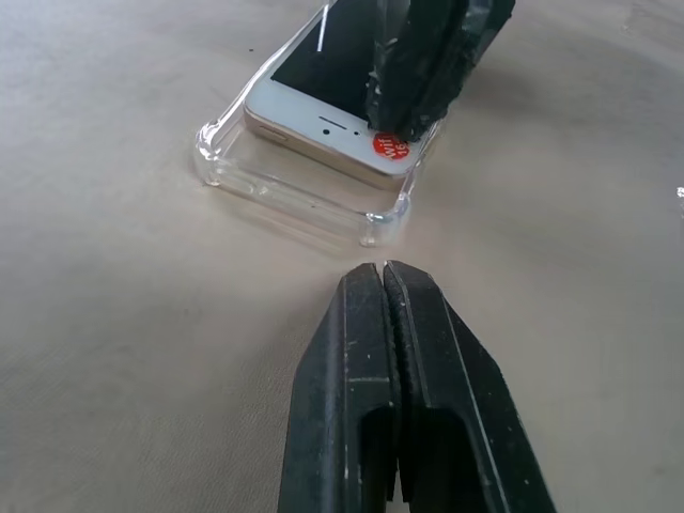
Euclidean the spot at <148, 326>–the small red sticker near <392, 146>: 78 millimeters
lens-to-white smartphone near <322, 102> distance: 122 millimeters
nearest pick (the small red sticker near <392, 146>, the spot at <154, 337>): the spot at <154, 337>
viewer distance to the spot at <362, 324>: 72 millimeters
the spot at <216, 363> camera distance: 90 millimeters
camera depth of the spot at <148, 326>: 92 millimeters
